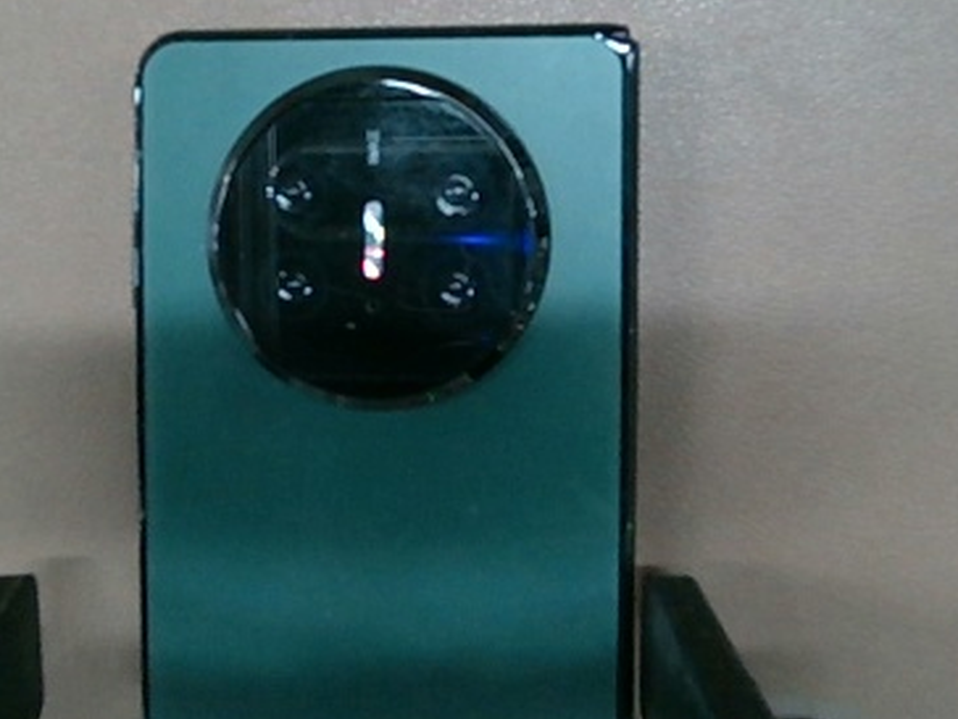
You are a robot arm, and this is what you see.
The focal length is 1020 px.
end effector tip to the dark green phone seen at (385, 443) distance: 0.040 metres.
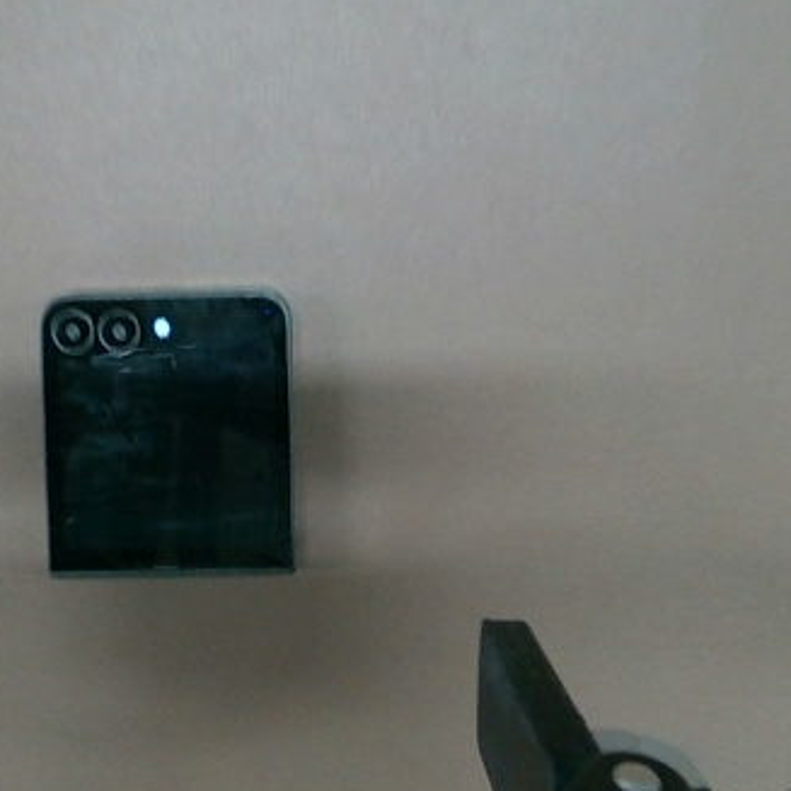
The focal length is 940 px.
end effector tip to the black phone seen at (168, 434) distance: 0.106 metres.
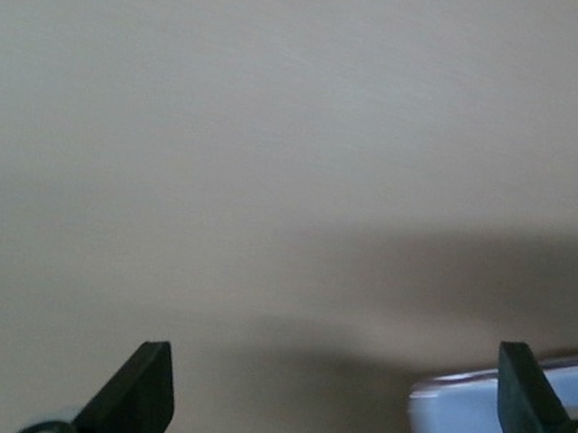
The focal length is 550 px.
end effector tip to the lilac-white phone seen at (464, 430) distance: 0.075 metres.
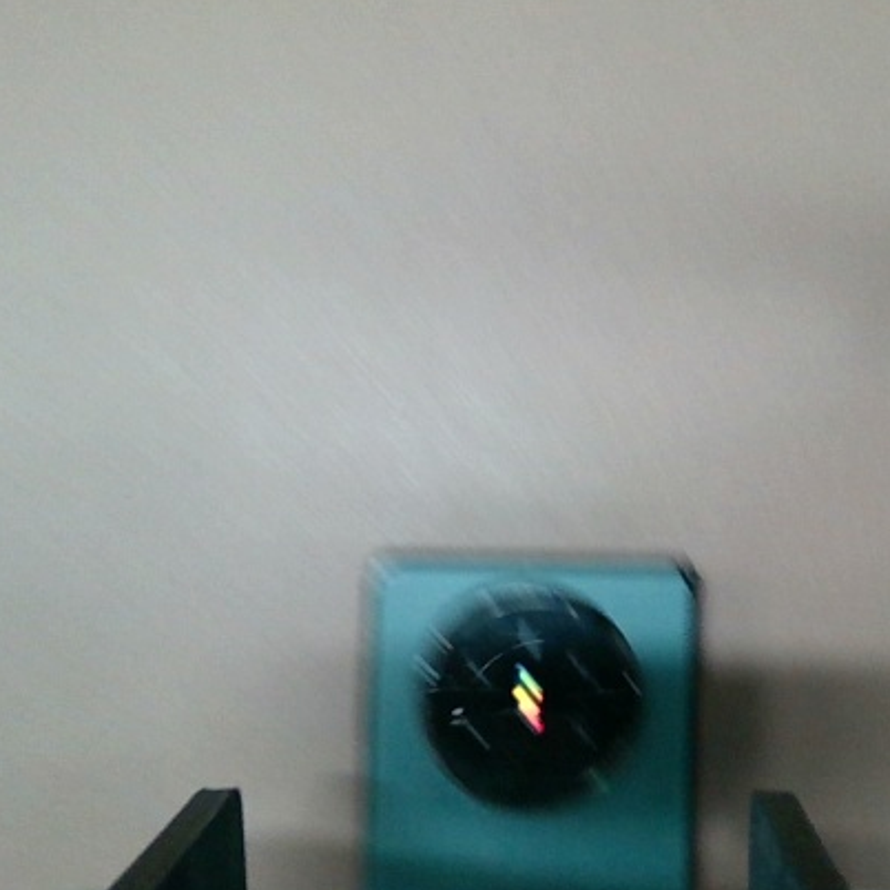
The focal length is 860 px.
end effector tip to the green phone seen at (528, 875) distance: 0.025 metres.
